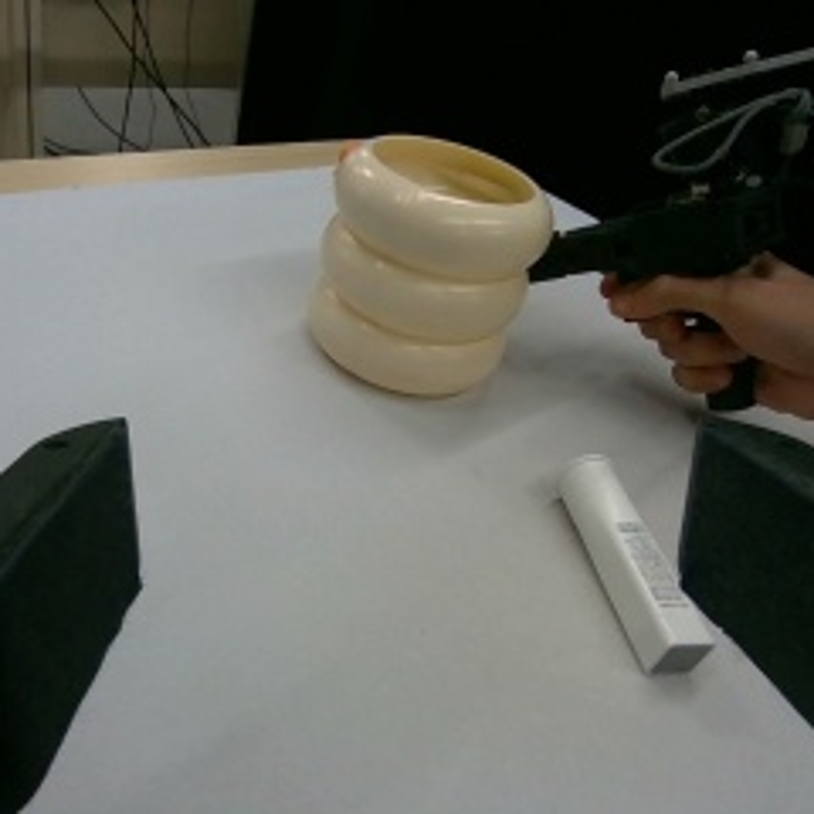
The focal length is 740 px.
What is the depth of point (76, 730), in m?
0.20
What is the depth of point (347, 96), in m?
1.45
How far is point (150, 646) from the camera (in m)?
0.23
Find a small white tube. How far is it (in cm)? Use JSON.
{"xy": [659, 618], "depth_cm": 25.2}
